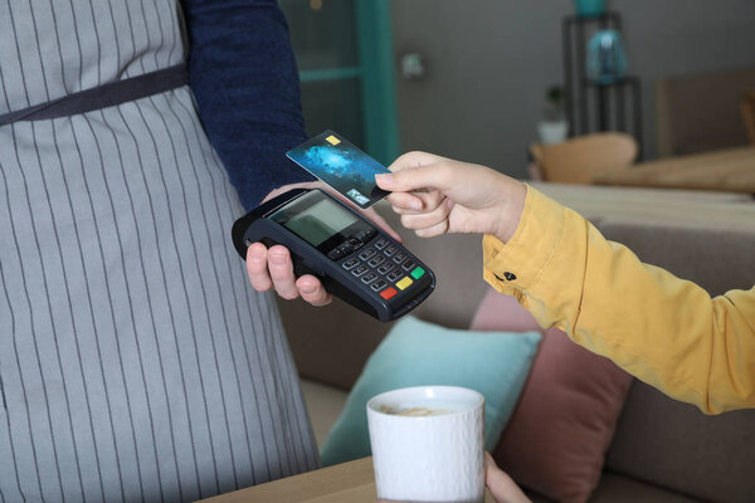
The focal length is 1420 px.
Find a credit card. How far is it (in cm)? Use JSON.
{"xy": [341, 167], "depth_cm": 124.3}
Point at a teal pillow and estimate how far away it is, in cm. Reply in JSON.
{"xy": [434, 366], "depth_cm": 231.8}
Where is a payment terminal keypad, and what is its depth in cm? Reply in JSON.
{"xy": [378, 264], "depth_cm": 125.7}
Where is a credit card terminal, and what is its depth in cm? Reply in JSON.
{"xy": [340, 252], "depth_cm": 125.5}
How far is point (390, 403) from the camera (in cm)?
112.8
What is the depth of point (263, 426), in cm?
143.4
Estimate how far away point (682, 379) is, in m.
1.44
